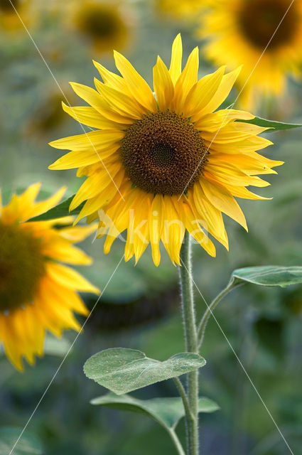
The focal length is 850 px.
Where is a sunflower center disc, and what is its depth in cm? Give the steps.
Pixel: (163, 153)
Edges: (126, 133), (200, 173)
Span in pixels = sqrt((200 - 126)**2 + (173 - 133)**2) = 84 px
Actual span ~ 6.6 cm
Distance from the camera = focal length * actual span / span in pixels = 850 * 6.6 / 84 = 66.8 cm
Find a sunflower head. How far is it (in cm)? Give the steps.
Pixel: (163, 156)
Edges: (73, 84), (246, 227)
Span in pixels = sqrt((246 - 73)**2 + (227 - 84)**2) = 224 px
Actual span ~ 17.2 cm
Distance from the camera = focal length * actual span / span in pixels = 850 * 17.2 / 224 = 65.3 cm
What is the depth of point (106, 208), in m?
0.665
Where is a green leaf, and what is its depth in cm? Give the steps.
Pixel: (154, 407)
Edges: (92, 401), (217, 409)
Span in pixels = sqrt((217 - 92)**2 + (409 - 401)**2) = 125 px
Actual span ~ 11.0 cm
Distance from the camera = focal length * actual span / span in pixels = 850 * 11.0 / 125 = 74.8 cm
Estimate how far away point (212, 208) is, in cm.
64.8
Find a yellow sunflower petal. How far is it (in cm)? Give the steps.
Pixel: (89, 141)
Edges: (49, 144), (123, 135)
Span in pixels = sqrt((123 - 49)**2 + (144 - 135)**2) = 75 px
Actual span ~ 5.7 cm
Distance from the camera = focal length * actual span / span in pixels = 850 * 5.7 / 75 = 64.6 cm
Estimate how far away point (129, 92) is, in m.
0.638
